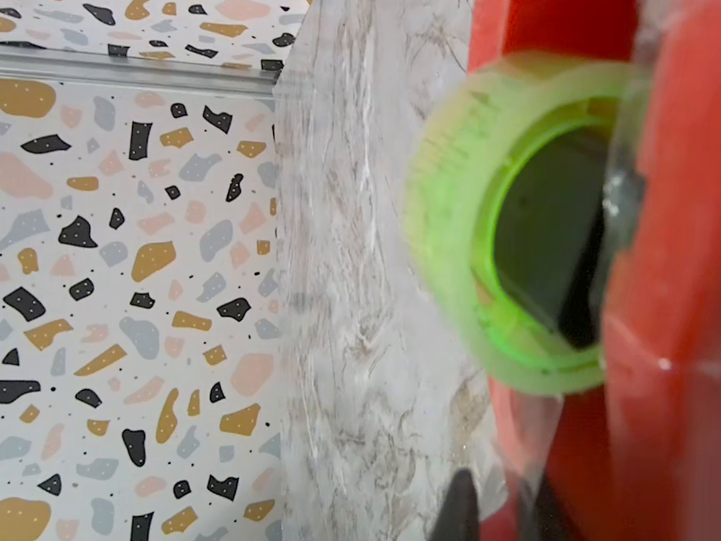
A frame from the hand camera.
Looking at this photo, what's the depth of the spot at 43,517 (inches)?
32.9 in

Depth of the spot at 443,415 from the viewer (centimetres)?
26.5 cm

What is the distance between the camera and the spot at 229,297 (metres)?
0.878 m

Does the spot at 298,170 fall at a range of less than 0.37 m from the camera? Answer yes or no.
no

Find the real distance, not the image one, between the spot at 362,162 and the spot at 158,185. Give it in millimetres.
548 mm

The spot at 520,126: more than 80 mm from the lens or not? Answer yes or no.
no

